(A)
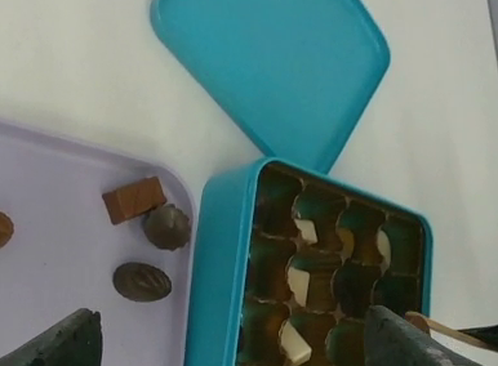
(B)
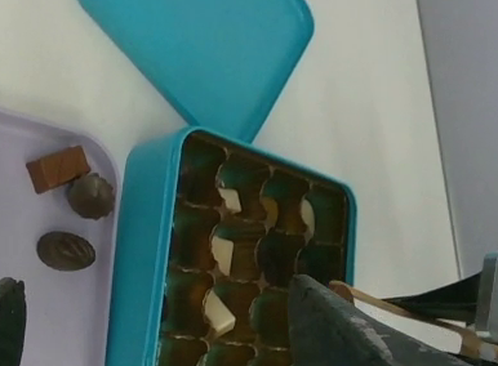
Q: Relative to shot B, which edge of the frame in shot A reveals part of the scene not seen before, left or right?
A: Left
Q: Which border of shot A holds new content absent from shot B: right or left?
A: Left
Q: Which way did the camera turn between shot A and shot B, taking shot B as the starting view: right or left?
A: Left
